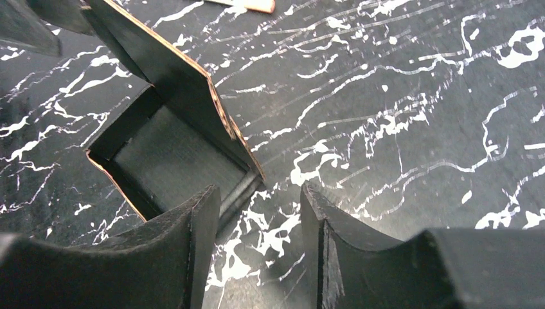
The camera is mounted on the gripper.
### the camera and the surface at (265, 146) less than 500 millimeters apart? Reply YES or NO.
YES.

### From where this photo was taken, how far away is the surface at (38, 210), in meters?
0.253 meters.

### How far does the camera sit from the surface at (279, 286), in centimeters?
19.7 centimeters.

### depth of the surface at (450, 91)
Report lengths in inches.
8.7 inches.

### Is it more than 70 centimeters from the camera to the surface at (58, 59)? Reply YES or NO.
NO.

